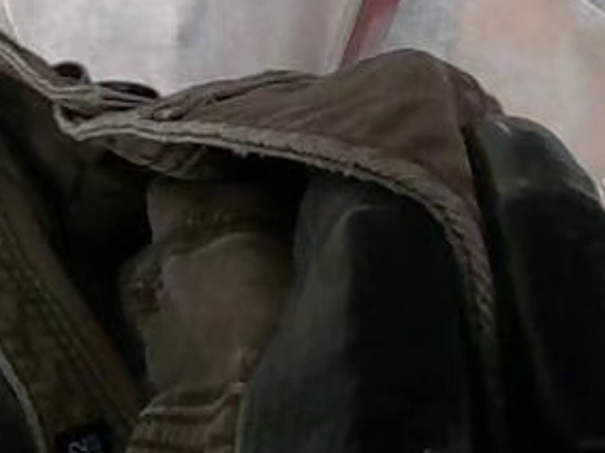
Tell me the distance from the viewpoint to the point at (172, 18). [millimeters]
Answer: 606 mm.
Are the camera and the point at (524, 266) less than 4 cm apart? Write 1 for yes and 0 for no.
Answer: 0
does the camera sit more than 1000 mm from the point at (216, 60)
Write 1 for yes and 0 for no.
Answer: 0
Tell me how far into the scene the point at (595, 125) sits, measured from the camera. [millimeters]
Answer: 679 mm.
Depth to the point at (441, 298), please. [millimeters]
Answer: 63 mm.
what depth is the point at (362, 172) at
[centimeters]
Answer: 7 cm.
